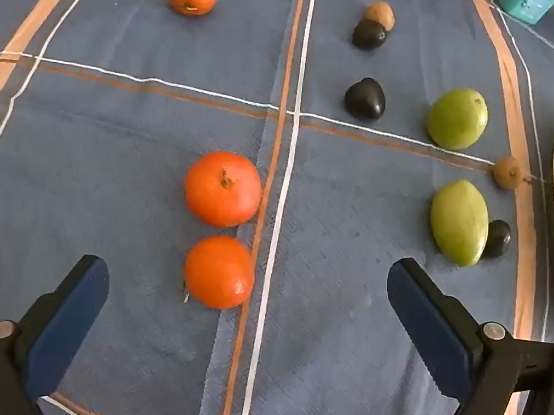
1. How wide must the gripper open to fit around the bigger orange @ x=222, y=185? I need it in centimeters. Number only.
3.9
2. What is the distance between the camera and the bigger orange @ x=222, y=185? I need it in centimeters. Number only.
16.3
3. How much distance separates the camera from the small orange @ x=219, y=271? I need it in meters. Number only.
0.149
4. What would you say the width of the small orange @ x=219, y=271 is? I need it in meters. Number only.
0.033
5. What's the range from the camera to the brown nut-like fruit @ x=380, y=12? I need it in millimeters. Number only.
238
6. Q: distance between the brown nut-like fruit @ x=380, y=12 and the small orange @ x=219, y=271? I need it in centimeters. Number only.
22.7
